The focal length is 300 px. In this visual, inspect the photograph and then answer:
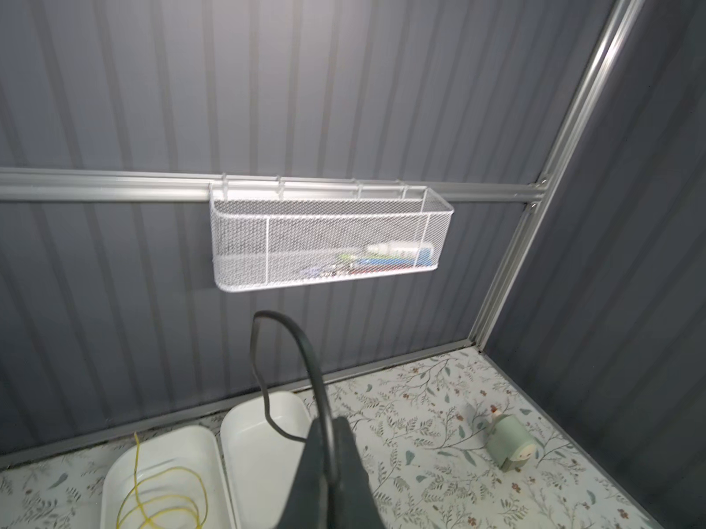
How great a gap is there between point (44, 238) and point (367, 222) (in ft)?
1.491

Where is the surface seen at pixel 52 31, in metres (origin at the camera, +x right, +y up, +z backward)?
(-0.333, 0.241, -0.301)

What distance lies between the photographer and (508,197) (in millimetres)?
727

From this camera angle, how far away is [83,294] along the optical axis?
43.1cm

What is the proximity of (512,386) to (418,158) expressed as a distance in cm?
63.2

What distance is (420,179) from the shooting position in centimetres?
61.7

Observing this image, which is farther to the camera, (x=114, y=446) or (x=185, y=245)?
(x=114, y=446)

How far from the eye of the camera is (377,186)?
1.793 feet

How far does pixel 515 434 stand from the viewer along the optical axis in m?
0.615

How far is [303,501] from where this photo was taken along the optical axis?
0.205 ft

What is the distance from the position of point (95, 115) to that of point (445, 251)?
0.702 m

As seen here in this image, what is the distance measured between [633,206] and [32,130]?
1000 millimetres

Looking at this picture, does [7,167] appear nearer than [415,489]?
Yes

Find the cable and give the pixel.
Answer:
(302,340)

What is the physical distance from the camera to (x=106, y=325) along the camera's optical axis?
1.538 feet

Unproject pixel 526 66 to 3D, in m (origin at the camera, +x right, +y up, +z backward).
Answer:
(0.329, 0.356, -0.601)

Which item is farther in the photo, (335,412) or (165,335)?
(335,412)

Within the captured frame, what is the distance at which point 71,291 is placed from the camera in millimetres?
422
